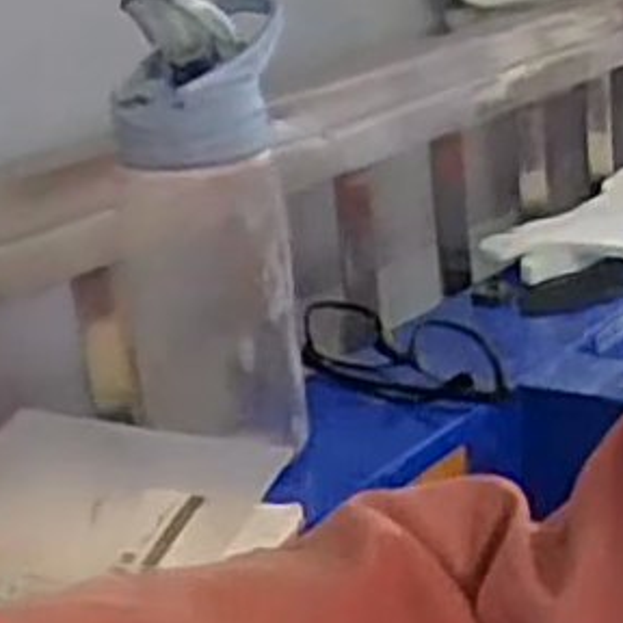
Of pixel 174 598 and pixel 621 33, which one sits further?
pixel 621 33

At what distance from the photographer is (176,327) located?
0.72 m

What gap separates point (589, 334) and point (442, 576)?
443mm

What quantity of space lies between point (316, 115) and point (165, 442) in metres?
0.24

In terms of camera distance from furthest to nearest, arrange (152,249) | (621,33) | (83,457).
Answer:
(621,33), (152,249), (83,457)

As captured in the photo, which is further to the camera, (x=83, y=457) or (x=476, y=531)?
(x=83, y=457)

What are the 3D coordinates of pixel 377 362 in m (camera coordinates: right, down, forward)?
(0.035, 0.027, 0.762)

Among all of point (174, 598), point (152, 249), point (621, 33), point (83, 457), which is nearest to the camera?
point (174, 598)

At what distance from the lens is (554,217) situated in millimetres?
942

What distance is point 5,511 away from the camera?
22.61 inches

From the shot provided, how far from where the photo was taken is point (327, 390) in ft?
2.44

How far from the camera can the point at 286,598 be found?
38.3 centimetres

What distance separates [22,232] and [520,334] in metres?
0.31

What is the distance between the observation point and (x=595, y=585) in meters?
0.35

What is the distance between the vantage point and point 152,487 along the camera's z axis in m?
0.57

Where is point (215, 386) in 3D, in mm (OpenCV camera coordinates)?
(-50, 39, 755)

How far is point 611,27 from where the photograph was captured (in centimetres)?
100.2

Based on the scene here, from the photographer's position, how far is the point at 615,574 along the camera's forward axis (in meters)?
0.35

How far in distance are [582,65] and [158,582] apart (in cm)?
68.4

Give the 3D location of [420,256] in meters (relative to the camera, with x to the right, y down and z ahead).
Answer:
(0.084, -0.042, 1.092)

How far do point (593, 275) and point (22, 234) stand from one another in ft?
1.29

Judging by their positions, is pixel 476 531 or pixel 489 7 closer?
pixel 476 531
